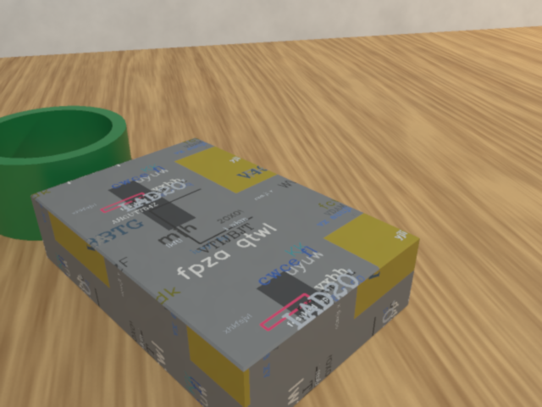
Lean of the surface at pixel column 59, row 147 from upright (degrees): 0
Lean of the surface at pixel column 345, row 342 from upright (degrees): 0
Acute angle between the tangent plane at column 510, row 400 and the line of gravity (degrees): 90
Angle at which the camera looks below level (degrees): 30
